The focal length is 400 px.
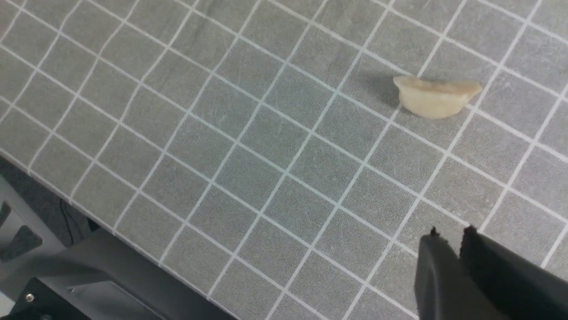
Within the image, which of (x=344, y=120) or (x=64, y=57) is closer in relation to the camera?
(x=344, y=120)

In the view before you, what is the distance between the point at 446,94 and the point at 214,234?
8.15 inches

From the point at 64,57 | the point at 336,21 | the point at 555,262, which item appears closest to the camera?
the point at 555,262

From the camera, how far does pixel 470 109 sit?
307mm

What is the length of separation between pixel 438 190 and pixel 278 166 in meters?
0.124

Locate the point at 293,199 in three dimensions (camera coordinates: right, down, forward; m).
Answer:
(0.001, 0.025, 0.320)

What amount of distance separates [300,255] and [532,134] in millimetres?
196

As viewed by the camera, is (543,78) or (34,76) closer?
(543,78)

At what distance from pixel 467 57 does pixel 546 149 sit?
90 millimetres

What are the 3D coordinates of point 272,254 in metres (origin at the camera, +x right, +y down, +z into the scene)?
(-0.016, 0.068, 0.319)

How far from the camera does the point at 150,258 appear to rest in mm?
335

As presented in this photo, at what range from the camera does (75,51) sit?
1.192 ft

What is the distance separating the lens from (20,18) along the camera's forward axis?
1.237 feet

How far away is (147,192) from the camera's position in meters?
0.339

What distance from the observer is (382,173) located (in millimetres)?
312

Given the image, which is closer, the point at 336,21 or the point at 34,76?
the point at 336,21

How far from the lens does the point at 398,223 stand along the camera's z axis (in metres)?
0.306

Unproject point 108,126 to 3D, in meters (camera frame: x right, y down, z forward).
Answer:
(-0.160, -0.035, 0.351)

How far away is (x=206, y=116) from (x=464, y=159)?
20.8cm

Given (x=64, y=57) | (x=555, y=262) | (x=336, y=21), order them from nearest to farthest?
(x=555, y=262) → (x=336, y=21) → (x=64, y=57)

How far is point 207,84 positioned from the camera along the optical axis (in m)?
0.341

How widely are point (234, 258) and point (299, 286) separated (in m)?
0.056

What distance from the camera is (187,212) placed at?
33.3cm
